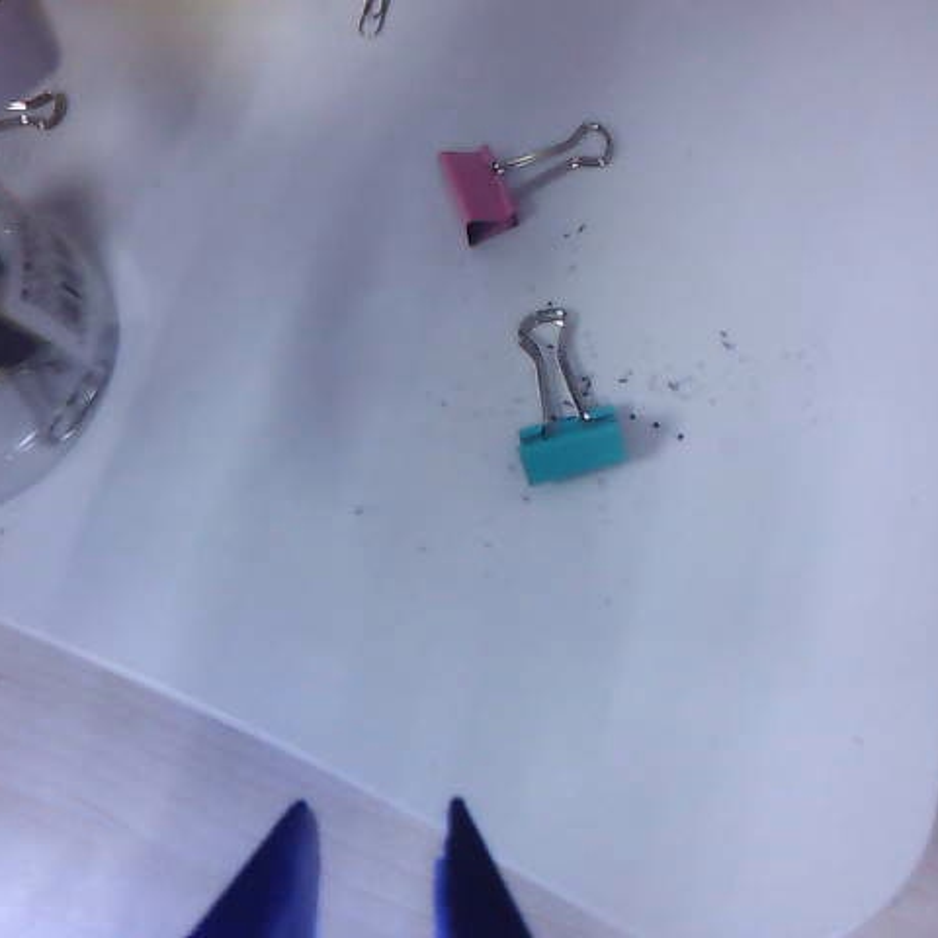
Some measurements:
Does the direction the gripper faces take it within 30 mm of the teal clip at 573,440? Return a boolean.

False

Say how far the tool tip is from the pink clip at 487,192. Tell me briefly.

197 mm in a straight line.

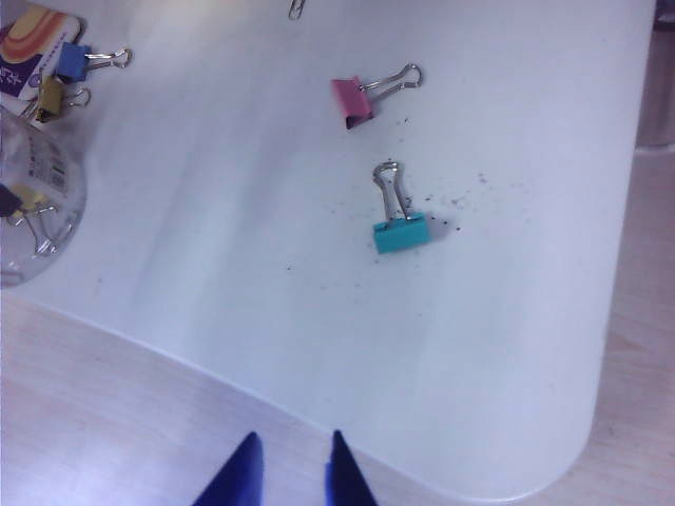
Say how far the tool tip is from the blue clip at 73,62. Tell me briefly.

320 mm in a straight line.

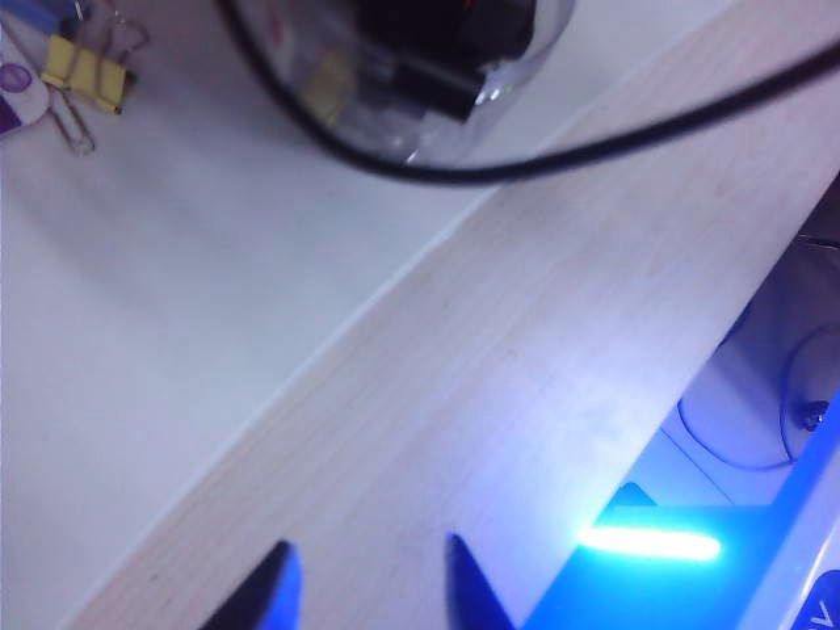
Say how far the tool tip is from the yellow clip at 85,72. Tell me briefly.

195 mm in a straight line.

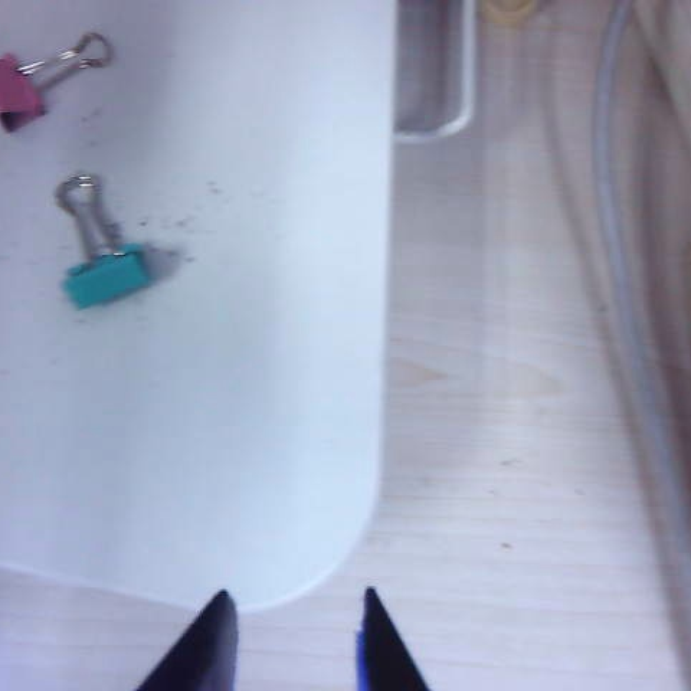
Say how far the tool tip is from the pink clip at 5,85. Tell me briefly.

225 mm in a straight line.

